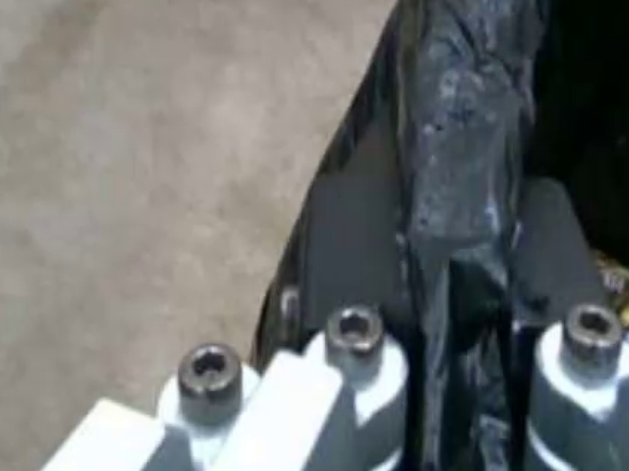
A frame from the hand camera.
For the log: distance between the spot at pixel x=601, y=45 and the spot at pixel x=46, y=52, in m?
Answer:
0.65 m.
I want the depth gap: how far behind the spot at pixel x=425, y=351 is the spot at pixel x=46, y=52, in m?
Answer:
0.64 m.
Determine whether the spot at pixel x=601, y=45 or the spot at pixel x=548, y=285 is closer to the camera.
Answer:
The spot at pixel x=548, y=285.
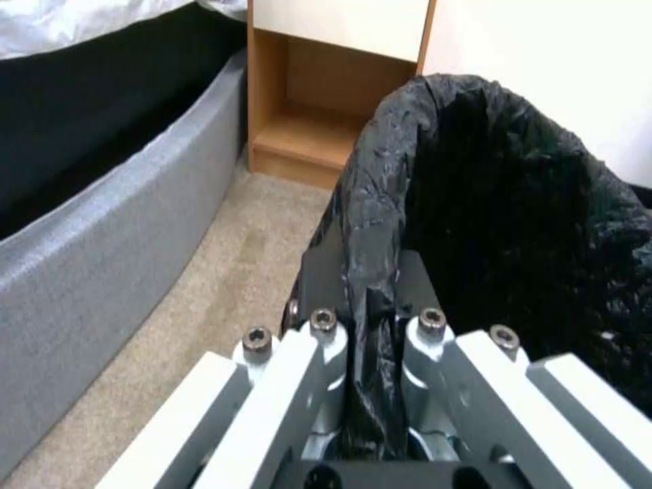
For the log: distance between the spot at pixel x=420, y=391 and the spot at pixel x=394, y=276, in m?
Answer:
0.03 m.
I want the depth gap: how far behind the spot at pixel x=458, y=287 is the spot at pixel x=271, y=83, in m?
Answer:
0.68 m.
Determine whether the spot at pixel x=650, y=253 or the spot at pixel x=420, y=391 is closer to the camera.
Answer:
The spot at pixel x=420, y=391.
